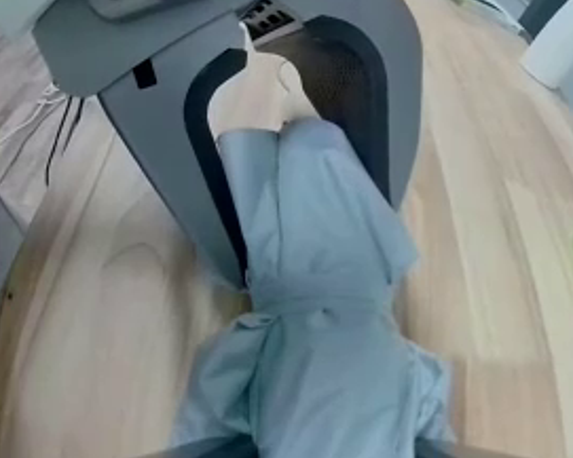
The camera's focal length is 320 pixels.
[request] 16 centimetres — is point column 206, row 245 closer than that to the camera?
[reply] yes
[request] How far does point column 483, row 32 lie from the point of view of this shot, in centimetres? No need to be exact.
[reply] 54 centimetres
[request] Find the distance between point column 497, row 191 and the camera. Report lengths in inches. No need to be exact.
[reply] 10 inches
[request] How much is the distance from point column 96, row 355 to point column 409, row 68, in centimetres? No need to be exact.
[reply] 19 centimetres
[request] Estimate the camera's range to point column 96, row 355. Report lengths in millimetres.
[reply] 146 millimetres
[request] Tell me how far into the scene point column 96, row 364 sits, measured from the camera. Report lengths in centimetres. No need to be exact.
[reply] 14 centimetres
